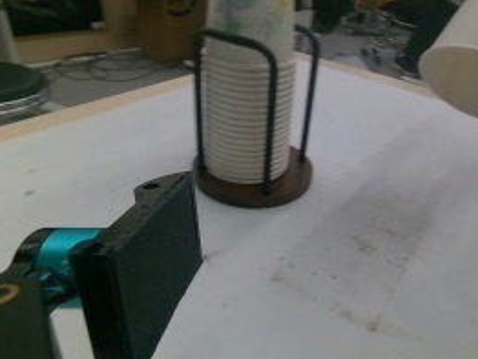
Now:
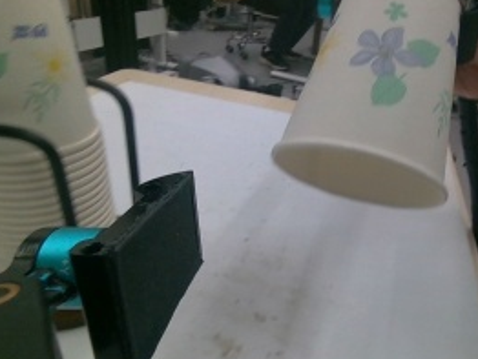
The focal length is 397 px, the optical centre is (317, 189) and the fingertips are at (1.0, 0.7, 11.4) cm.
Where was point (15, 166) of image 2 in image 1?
[247, 73]
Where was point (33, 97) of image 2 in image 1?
[266, 23]
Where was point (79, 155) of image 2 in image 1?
[286, 73]
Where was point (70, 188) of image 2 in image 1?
[276, 96]
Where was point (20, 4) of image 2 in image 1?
out of view
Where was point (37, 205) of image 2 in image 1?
[253, 105]
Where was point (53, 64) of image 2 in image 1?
[282, 2]
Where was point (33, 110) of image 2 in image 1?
[264, 32]
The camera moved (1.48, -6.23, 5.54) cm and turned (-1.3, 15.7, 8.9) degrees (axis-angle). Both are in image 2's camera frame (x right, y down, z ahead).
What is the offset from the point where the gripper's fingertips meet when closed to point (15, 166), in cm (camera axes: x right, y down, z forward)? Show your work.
In image 1: (247, 73)
Lens distortion: small
Corrected for the turn = (247, 73) rotated by (1.3, -15.7, -8.9) degrees = (105, 74)
Shift in y = 74 - 166 = -92 px
Pixels from centre = 74 - 189 = -115 px
Depth = (focal length * move down - pixels from centre * move ahead) / shift = (397 * (-6.23) - (-115) * 5.54) / (-92) = (-2473.31 - (-637.1)) / (-92) = -1836.21 / (-92) = 20.0 cm
Right of the camera ≈ -15.4 cm
Down from the camera ≈ -1.2 cm
Offset = (right, down, depth) - fingertips = (-15.4, -1.2, 20.0) - (1.0, 0.7, 11.4) = (-16.4, -1.9, 8.6) cm
If I closed now, would that point be between the fingertips? no
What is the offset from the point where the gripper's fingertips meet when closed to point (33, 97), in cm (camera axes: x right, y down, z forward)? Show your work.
In image 1: (266, 23)
Lens distortion: small
Corrected for the turn = (266, 23) rotated by (1.3, -15.7, -8.9) degrees = (118, 17)
Shift in x = 118 - 33 = 85 px
Pixels from centre = 118 - 317 = -199 px
Depth = (focal length * move right - pixels from centre * move ahead) / shift = (397 * 1.48 - (-199) * 5.54) / 85 = (587.56 - (-1102.46)) / 85 = 1690.02 / 85 = 19.9 cm
Right of the camera ≈ -14.4 cm
Down from the camera ≈ -4.7 cm
Offset = (right, down, depth) - fingertips = (-14.4, -4.7, 19.9) - (1.0, 0.7, 11.4) = (-15.4, -5.4, 8.5) cm
If I closed now, would that point be between the fingertips? no
